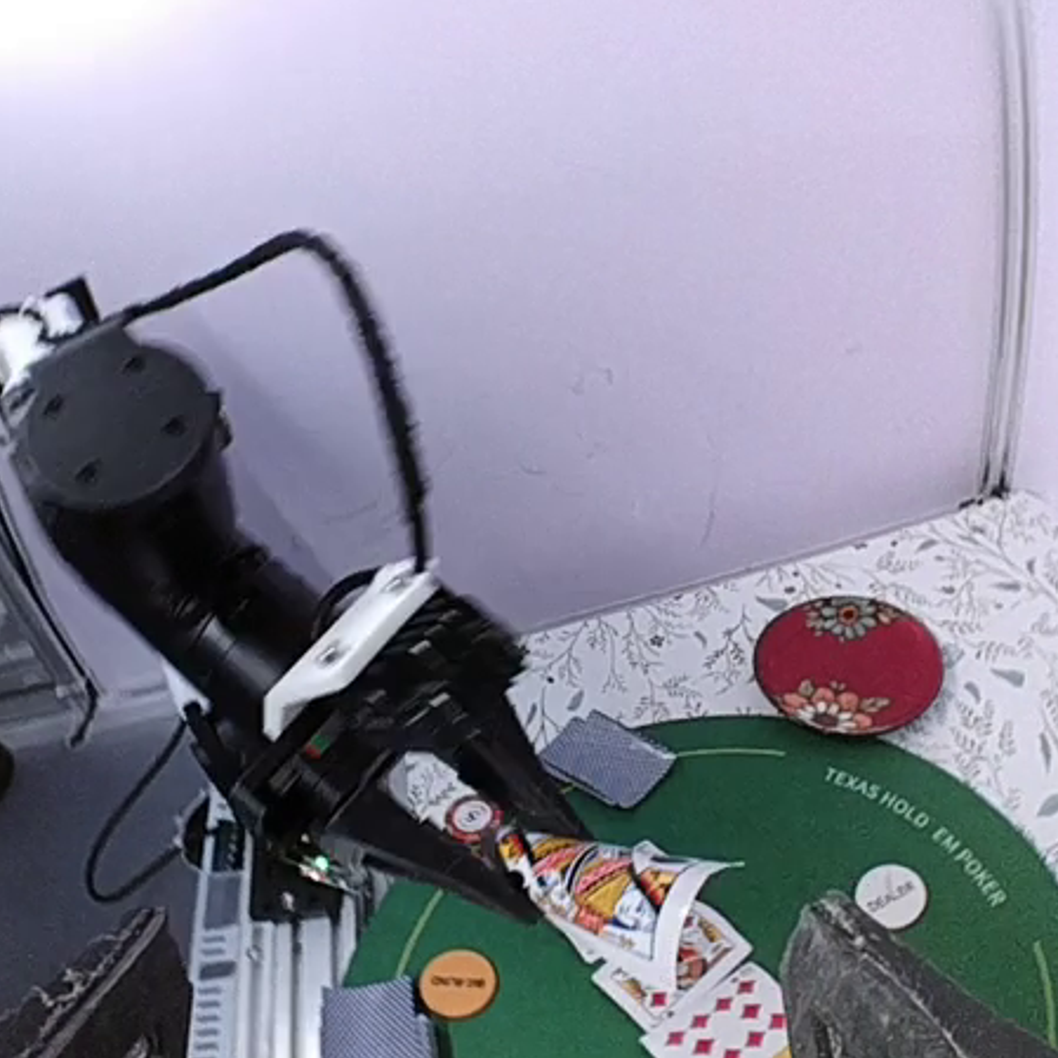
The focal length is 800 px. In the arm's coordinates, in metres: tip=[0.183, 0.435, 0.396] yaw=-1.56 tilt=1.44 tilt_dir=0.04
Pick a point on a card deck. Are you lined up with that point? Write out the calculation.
Card deck: pixel (724, 1030)
Going straight down, the gripper lands: below the picture
Offset right in the picture ≈ 0.063 m
Offset up in the picture ≈ 0.123 m
Picture right, in the arm's axes = (cos(yaw), sin(yaw)) = (cos(-1.56), sin(-1.56)) = (0.011, -1.000)
Picture up, in the arm's axes = (-sin(yaw), cos(yaw)) = (1.000, 0.011)
Move = offset right × picture right + offset up × picture up = 0.063 × (0.011, -1.000) + 0.123 × (1.000, 0.011) = (0.124, -0.062) m
Target = tip + move = (0.183, 0.435) + (0.124, -0.062) = (0.307, 0.373) m
Length of the move = √(0.124² + (-0.062)²) = 0.139 m
Lined up (within 0.02 m)? 0.139 ≥ 0.02, so no
